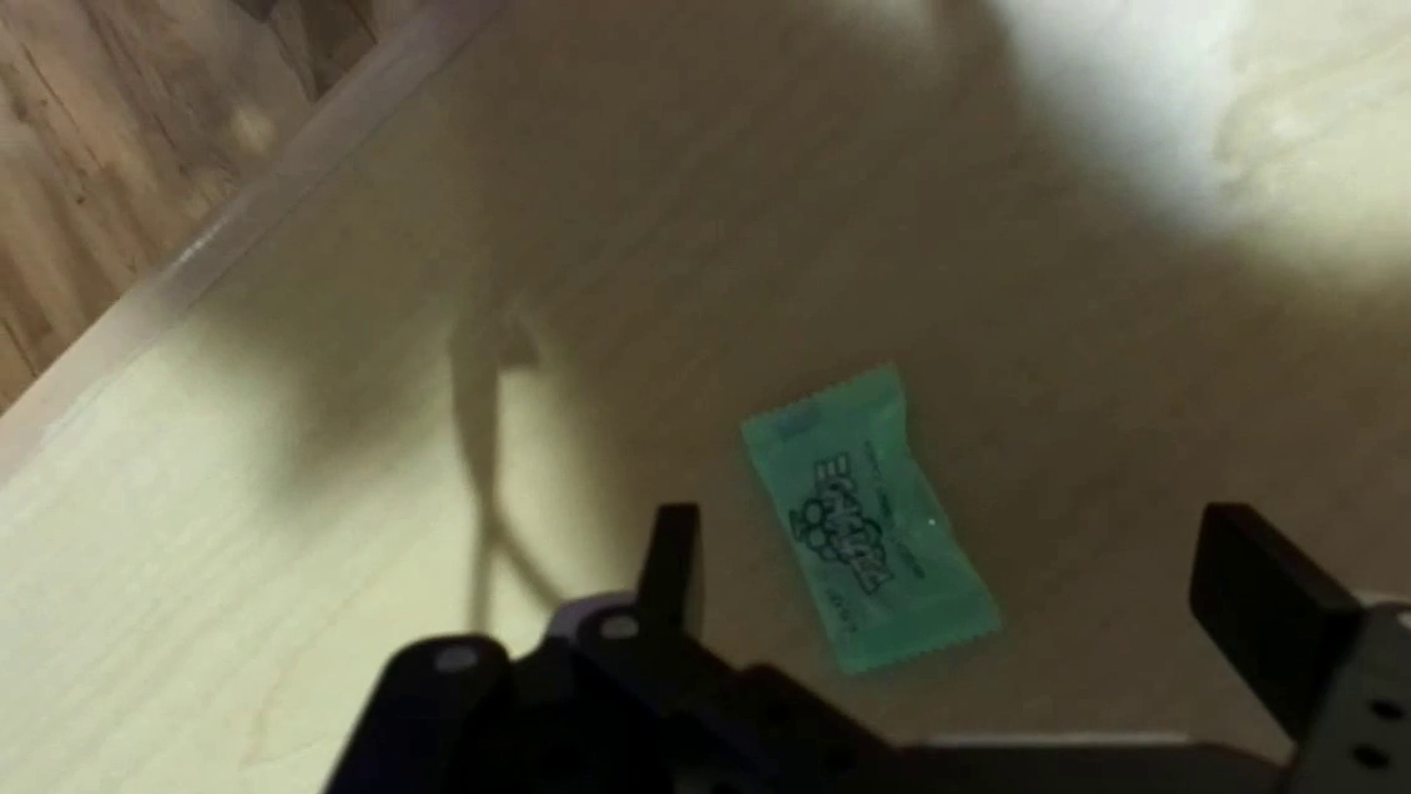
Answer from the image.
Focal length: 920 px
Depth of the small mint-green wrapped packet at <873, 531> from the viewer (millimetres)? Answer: 192 mm
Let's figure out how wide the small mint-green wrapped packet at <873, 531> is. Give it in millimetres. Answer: 33 mm
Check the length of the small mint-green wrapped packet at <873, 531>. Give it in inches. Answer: 2.3 in
